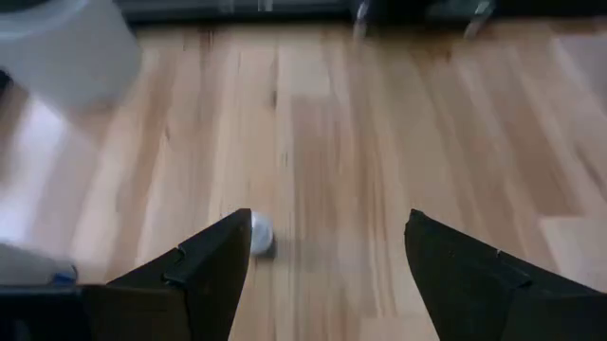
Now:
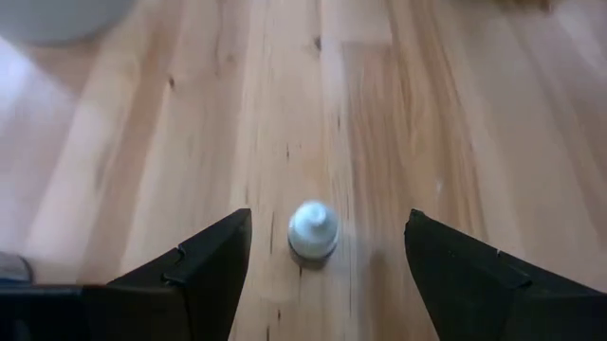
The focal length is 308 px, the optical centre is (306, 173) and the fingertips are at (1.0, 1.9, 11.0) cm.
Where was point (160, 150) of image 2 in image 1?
[159, 183]
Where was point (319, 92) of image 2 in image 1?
[273, 136]
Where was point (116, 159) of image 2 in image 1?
[129, 191]
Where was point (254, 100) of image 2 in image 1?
[226, 145]
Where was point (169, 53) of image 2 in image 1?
[165, 111]
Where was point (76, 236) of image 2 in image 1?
[103, 246]
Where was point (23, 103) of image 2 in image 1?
[62, 151]
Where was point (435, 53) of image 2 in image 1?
[362, 101]
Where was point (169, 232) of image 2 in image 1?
[167, 242]
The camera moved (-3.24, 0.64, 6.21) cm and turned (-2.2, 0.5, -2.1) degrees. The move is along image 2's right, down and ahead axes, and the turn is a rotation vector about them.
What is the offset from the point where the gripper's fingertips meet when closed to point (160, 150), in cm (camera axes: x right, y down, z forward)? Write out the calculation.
In image 1: (159, 183)
Lens distortion: small
With the camera's turn undone = (159, 183) rotated by (2.2, -0.5, 2.1) degrees = (156, 166)
Parallax in y = 166 - 150 = 16 px
Pixels from centre = 166 - 173 = -7 px
Depth = (focal length × move down - pixels from centre × move ahead) / parallax = (308 × 0.64 - (-7) × 6.21) / 16 = (197.12 - (-43.47)) / 16 = 240.59 / 16 = 15.0 cm
Right of the camera = (x - centre x) × depth / focal length = (160 - 306) × 15.0 / 308 = -7.1 cm
Down from the camera = (y - centre y) × depth / focal length = (150 - 173) × 15.0 / 308 = -1.1 cm
Offset = (right, down, depth) - fingertips = (-7.1, -1.1, 15.0) - (1.0, 1.9, 11.0) = (-8.1, -3.0, 4.0) cm
Between the fingers? no
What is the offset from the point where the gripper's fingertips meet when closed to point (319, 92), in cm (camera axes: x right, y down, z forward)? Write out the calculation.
In image 1: (273, 136)
Lens distortion: small
With the camera's turn undone = (273, 136) rotated by (2.2, -0.5, 2.1) degrees = (272, 123)
Parallax in x = 272 - 319 = -47 px
Pixels from centre = 272 - 306 = -34 px
Depth = (focal length × move right - pixels from centre × move ahead) / parallax = (308 × (-3.24) - (-34) × 6.21) / (-47) = (-997.92 - (-211.14)) / (-47) = -786.78 / (-47) = 16.7 cm
Right of the camera = (x - centre x) × depth / focal length = (319 - 306) × 16.7 / 308 = 0.7 cm
Down from the camera = (y - centre y) × depth / focal length = (92 - 173) × 16.7 / 308 = -4.4 cm
Offset = (right, down, depth) - fingertips = (0.7, -4.4, 16.7) - (1.0, 1.9, 11.0) = (-0.3, -6.3, 5.7) cm
Between the fingers? no
